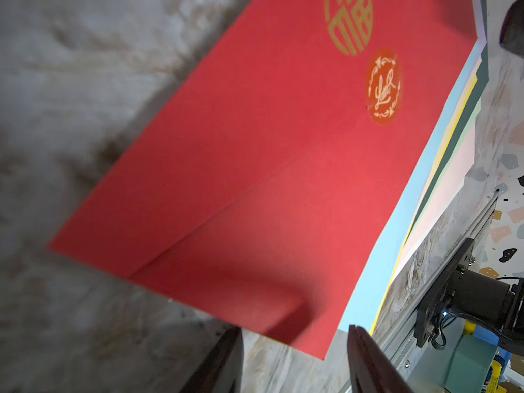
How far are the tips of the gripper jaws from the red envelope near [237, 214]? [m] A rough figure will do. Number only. 0.06
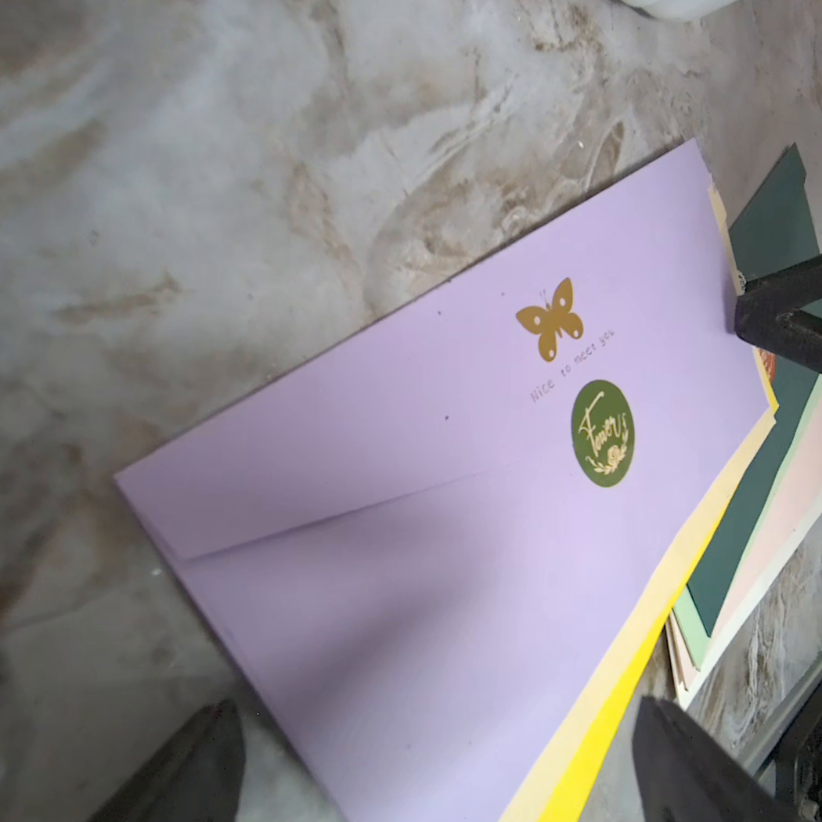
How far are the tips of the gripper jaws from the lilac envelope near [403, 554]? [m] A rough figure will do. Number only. 0.04
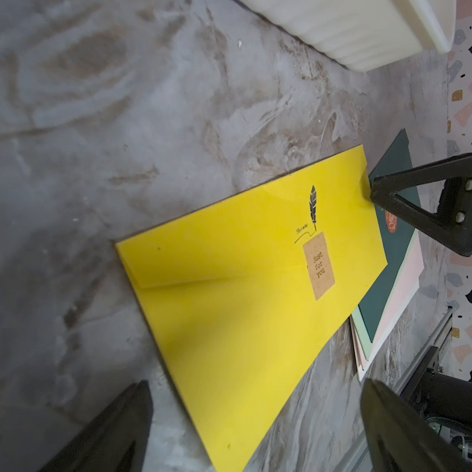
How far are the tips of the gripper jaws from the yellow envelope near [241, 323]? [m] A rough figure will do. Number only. 0.04
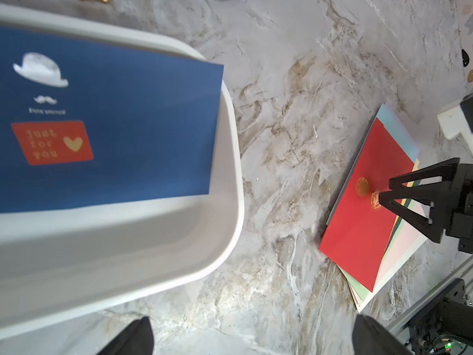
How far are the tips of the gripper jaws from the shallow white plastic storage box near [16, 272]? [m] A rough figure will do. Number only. 0.20
